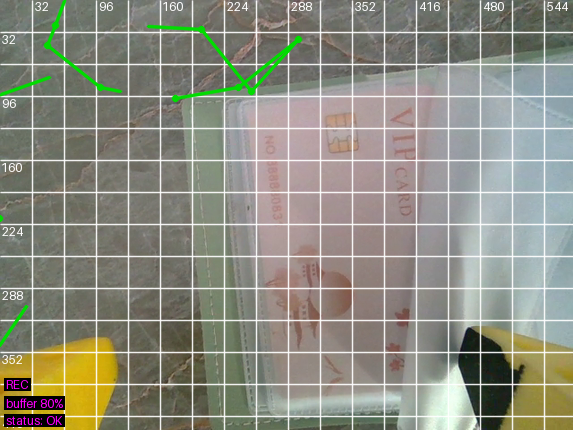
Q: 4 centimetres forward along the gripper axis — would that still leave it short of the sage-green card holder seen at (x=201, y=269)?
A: No.
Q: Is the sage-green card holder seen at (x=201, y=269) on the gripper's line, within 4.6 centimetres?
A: Yes.
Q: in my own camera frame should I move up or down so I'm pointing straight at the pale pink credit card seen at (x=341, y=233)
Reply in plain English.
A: Shift up.
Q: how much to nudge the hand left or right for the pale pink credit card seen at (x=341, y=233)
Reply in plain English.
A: Best guess: 1.5 centimetres to the right.
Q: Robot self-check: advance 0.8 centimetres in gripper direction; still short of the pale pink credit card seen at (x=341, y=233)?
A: Yes.
